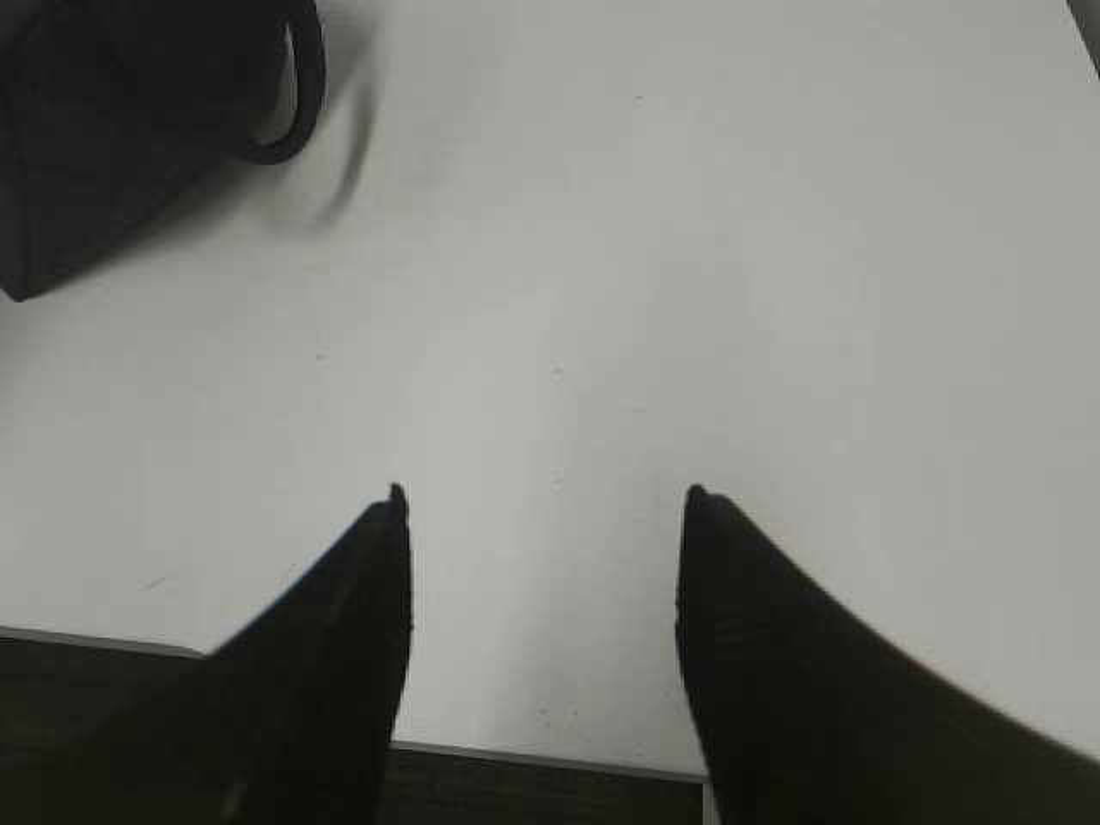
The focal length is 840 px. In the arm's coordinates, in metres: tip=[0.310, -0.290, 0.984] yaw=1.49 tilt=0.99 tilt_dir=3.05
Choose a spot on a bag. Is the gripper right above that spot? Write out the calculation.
Bag: pixel (122, 122)
Spot straight below the gripper: (530, 774)
Gap right in the picture ~ -0.174 m
Gap up in the picture ~ 0.249 m
Picture right, in the arm's axes = (cos(yaw), sin(yaw)) = (cos(1.49), sin(1.49)) = (0.081, 0.997)
Picture up, in the arm's axes = (-sin(yaw), cos(yaw)) = (-0.997, 0.081)
Move = gap right * picture right + gap up * picture up = -0.174 * (0.081, 0.997) + 0.249 * (-0.997, 0.081) = (-0.262, -0.153) m
Target = tip + move = (0.310, -0.290) + (-0.262, -0.153) = (0.048, -0.443) m
Length of the move = sqrt((-0.262)**2 + (-0.153)**2) = 0.303 m
Lined up (within 0.02 m)? 0.303 >= 0.02, so no
